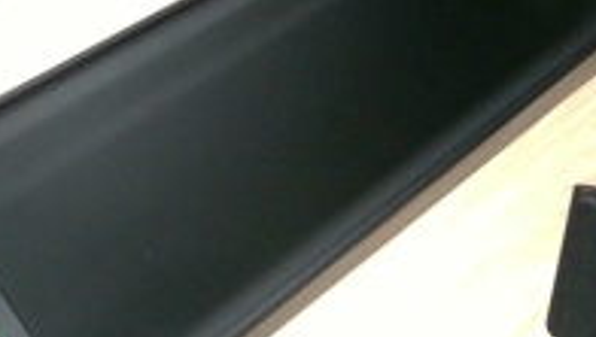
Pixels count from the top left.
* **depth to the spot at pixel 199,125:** 0.373 m
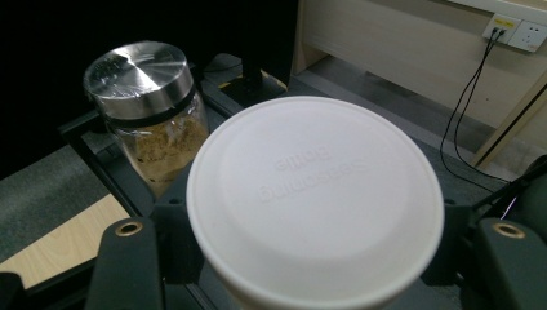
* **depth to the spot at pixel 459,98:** 1.569 m
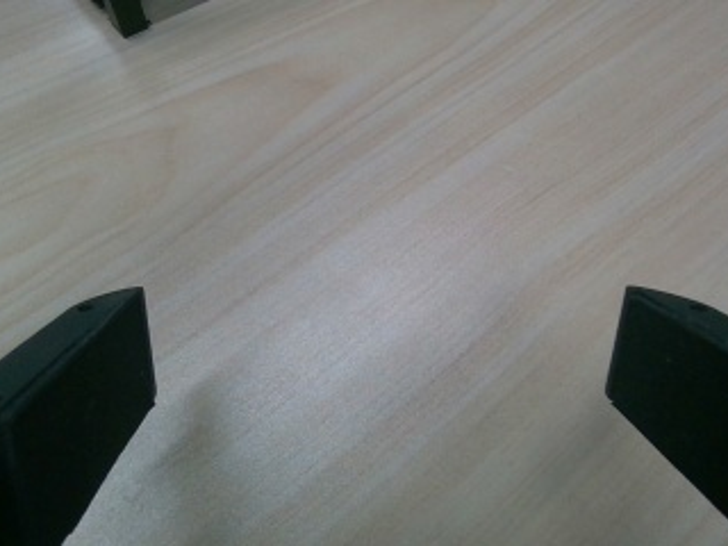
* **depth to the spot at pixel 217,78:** 0.178 m
